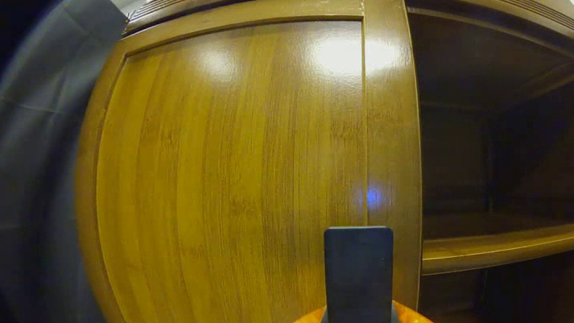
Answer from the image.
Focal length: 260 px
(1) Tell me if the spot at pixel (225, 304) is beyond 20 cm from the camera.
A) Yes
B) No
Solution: B
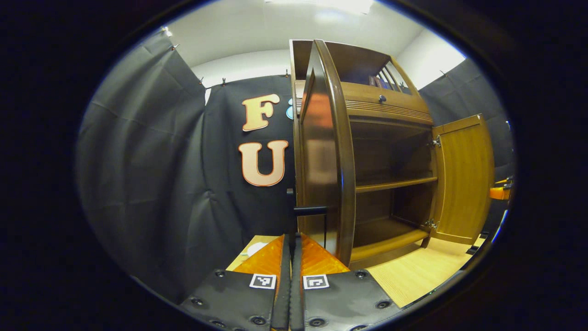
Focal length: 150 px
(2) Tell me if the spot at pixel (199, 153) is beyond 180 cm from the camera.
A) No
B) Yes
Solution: A
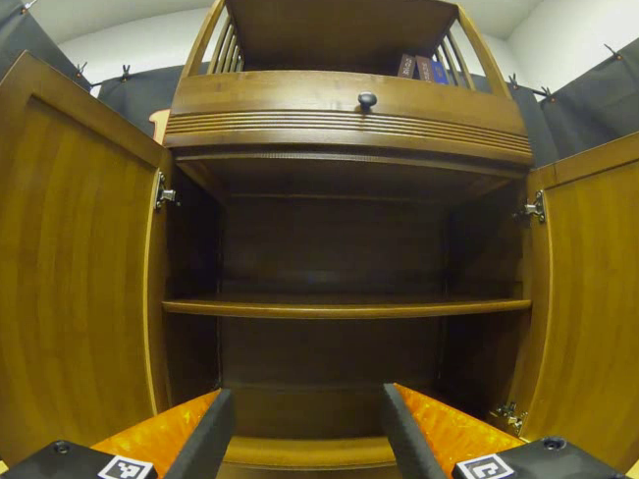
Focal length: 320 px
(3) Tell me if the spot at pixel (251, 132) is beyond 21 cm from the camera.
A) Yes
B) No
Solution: A
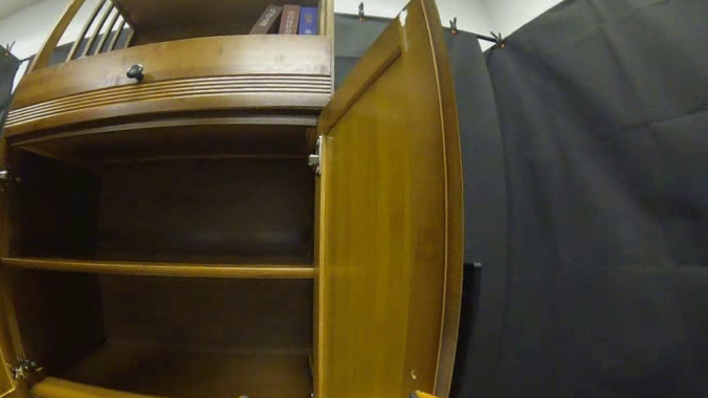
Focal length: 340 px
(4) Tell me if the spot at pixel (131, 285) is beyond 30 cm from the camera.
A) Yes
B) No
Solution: A
